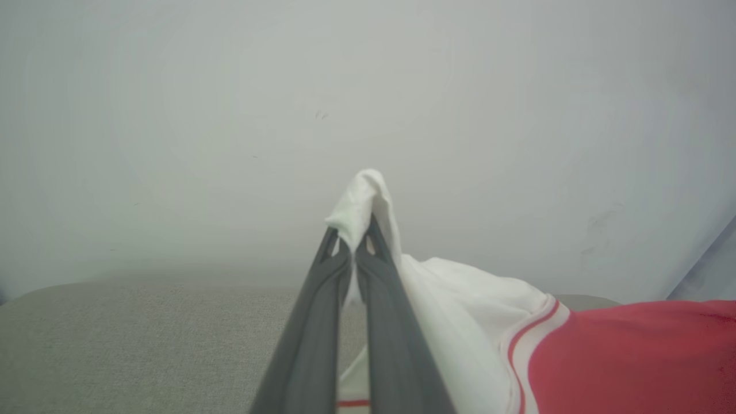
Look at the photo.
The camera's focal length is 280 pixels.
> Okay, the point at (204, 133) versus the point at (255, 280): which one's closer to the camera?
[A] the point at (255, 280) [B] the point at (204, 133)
[B]
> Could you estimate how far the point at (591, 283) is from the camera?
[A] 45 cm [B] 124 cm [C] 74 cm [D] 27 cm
[C]
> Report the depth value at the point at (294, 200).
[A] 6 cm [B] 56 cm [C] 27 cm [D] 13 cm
[B]
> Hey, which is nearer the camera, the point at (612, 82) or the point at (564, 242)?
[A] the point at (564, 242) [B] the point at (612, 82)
[B]
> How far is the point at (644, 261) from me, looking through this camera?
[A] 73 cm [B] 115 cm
[A]
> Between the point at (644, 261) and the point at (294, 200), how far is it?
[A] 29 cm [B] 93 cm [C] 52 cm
[B]
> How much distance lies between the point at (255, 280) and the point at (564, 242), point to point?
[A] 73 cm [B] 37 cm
[A]
